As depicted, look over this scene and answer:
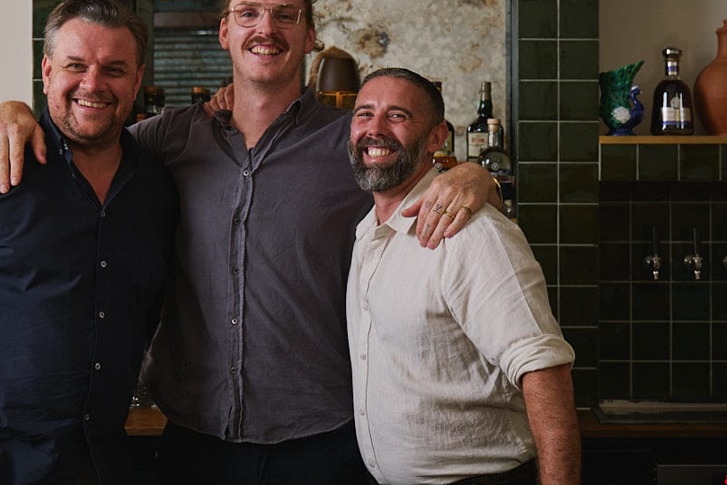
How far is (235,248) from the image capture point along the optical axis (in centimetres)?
258

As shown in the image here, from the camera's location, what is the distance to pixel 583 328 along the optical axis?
12.0 feet

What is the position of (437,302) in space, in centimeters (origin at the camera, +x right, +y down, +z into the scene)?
(13, 11, 226)

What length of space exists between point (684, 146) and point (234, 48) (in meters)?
1.58

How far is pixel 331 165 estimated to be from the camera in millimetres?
2655

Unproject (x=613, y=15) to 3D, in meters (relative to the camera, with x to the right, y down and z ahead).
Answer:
(0.77, -0.71, 3.94)

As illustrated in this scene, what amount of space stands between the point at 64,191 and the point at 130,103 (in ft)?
0.73

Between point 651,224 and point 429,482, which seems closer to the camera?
point 429,482

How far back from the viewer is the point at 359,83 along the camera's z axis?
383cm

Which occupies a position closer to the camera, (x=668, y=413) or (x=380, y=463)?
(x=380, y=463)

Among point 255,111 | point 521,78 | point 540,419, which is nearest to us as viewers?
point 540,419

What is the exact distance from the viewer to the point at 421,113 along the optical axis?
2421 mm

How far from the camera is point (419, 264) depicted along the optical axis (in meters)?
2.30

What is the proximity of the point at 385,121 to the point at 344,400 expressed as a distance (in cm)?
58

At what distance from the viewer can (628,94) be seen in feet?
12.2

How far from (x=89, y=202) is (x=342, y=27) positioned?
2037mm

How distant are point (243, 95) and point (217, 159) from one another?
0.15 meters

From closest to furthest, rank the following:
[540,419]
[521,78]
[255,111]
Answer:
[540,419], [255,111], [521,78]

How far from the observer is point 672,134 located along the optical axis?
378cm

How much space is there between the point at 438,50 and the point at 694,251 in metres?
1.08

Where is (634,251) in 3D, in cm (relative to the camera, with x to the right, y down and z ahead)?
(84, 2, 397)

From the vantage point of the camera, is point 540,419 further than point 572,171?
No

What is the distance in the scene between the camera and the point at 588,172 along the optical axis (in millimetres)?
3669
